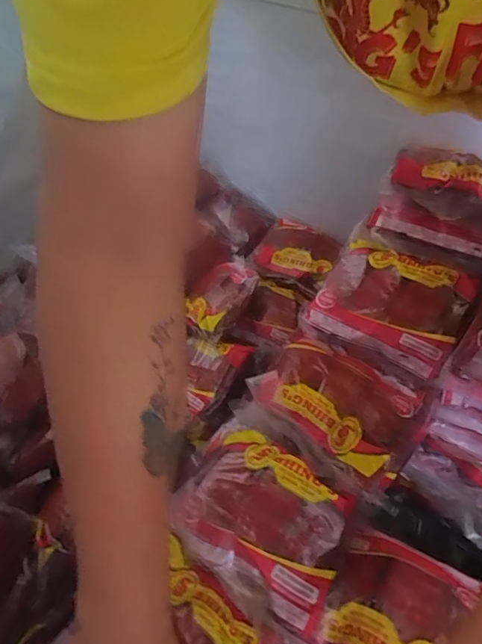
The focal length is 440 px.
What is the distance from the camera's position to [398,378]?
38.4 centimetres

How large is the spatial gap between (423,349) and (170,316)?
0.226 m

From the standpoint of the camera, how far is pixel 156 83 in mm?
199

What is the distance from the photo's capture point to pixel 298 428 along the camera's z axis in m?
0.351

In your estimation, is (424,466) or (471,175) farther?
(424,466)

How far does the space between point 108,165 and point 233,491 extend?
0.237 metres

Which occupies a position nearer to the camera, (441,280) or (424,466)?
(441,280)

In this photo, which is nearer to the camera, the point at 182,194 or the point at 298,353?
the point at 182,194

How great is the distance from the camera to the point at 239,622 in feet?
0.953

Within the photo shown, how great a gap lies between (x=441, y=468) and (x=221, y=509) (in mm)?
237

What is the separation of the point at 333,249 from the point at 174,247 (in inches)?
13.93

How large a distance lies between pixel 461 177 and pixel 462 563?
421mm

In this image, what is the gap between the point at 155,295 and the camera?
239 mm

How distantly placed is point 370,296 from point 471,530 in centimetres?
24.4

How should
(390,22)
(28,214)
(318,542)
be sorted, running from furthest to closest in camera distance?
(28,214) → (318,542) → (390,22)

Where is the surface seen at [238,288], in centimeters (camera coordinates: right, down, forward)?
(-0.3, -3.8, 50.7)

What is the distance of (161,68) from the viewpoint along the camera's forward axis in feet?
0.647

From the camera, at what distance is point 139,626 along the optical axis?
0.232 meters

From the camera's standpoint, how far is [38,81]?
20.2 cm

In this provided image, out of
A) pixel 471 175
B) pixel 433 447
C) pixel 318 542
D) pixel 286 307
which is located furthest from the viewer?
pixel 286 307

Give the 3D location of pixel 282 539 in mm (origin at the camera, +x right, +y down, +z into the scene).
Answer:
(29, 152, 304)

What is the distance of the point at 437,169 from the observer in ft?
1.204

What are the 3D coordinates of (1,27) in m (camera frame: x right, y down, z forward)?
(-0.247, -0.303, 0.457)
